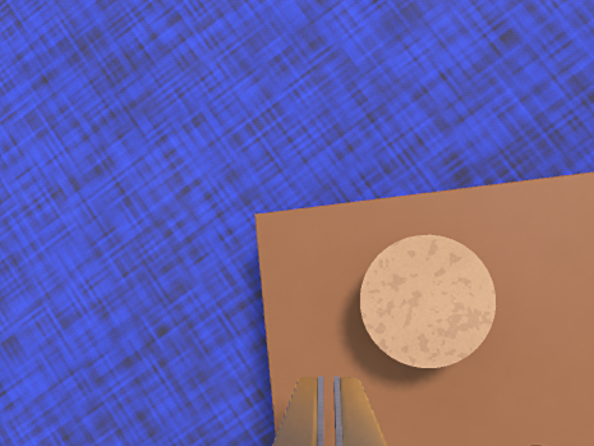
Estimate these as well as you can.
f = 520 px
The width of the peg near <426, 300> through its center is 4.1 cm.
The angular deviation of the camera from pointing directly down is 12°.
